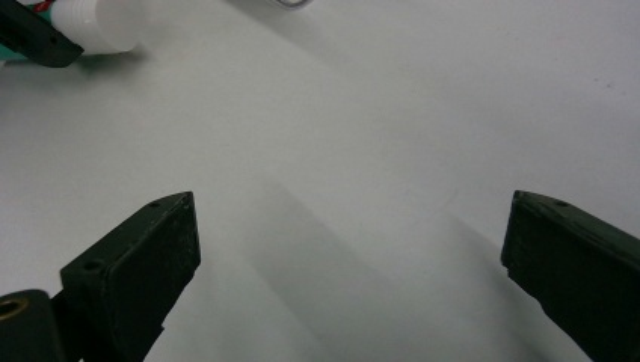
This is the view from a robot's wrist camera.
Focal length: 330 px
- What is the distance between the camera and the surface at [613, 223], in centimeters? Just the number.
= 10.8
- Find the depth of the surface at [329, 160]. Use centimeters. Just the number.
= 13.3
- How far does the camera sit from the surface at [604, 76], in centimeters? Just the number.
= 13.5
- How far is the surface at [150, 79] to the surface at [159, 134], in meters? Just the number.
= 0.039
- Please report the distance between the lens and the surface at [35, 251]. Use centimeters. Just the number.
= 13.1
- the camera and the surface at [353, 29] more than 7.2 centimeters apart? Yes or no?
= yes
